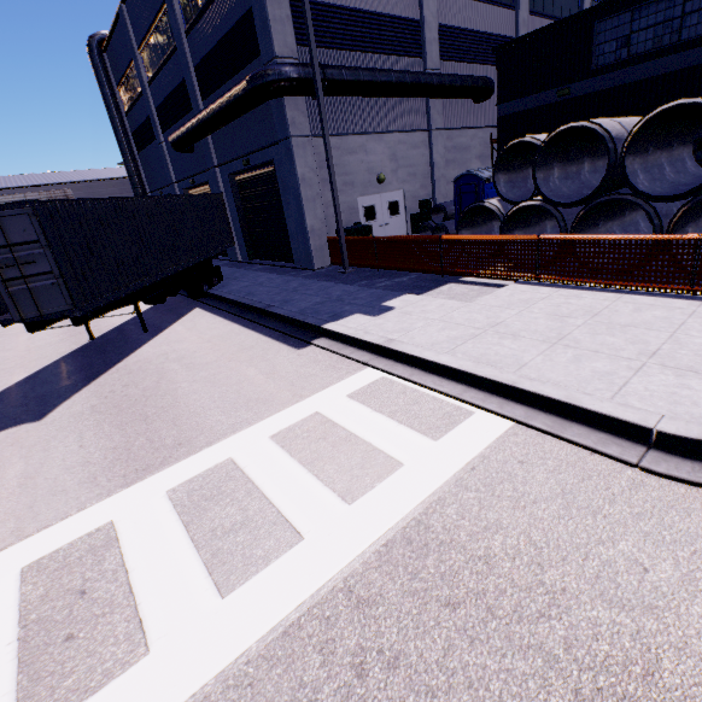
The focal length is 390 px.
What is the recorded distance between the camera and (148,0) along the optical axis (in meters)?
19.9

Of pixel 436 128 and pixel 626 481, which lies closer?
pixel 626 481

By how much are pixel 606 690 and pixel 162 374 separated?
8.28m

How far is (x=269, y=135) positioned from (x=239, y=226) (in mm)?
6319

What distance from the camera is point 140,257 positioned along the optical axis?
11.0 meters

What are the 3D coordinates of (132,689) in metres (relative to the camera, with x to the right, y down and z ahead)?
(-1.56, 2.41, 2.87)

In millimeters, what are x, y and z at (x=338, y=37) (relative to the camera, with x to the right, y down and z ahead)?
(-499, -12268, 14701)

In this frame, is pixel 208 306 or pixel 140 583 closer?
pixel 140 583

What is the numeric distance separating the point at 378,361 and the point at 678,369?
4352 mm

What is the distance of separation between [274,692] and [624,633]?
2.41 metres

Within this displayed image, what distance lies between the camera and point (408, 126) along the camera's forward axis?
58.4 ft

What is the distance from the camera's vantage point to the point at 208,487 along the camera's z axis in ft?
15.5

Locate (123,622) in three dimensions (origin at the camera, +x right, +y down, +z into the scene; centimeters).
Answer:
(-190, 226, 333)

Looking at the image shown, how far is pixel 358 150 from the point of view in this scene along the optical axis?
53.9ft

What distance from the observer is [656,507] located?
3527mm

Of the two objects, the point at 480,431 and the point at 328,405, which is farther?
the point at 328,405

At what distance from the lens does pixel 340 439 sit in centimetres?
521

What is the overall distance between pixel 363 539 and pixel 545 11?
31.5 metres

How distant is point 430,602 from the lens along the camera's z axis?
308 cm

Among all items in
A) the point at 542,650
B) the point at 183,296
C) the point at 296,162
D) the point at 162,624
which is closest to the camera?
the point at 542,650

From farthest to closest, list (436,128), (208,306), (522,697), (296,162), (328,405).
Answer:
(436,128)
(296,162)
(208,306)
(328,405)
(522,697)

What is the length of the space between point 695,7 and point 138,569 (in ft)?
65.3

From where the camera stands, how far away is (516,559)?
329 centimetres
